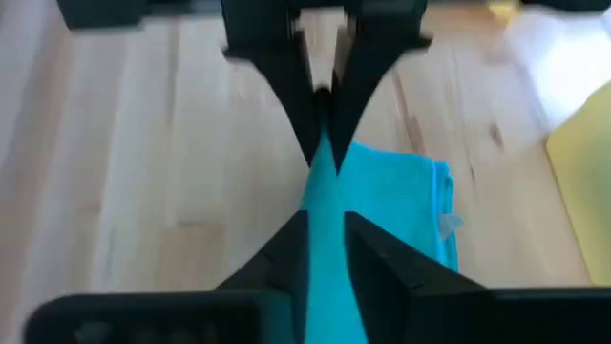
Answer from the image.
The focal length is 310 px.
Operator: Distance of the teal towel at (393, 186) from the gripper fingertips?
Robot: 13.2 cm
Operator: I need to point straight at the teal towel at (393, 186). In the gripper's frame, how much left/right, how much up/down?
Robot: 5.5 cm to the right and 3.5 cm down
